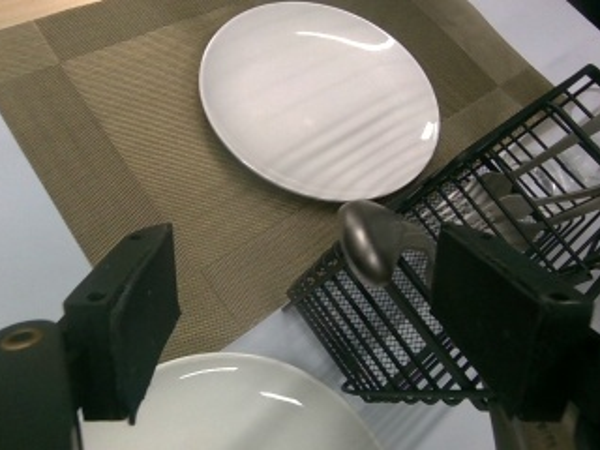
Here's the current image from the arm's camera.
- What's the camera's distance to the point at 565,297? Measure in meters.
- 0.071 m.
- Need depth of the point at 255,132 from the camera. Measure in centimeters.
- 31.4 cm.
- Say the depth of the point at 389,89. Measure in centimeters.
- 37.0 cm.
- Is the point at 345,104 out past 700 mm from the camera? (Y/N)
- N.
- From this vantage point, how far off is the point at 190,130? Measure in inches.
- 12.1 in.
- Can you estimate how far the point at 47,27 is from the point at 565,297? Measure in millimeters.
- 384 mm.
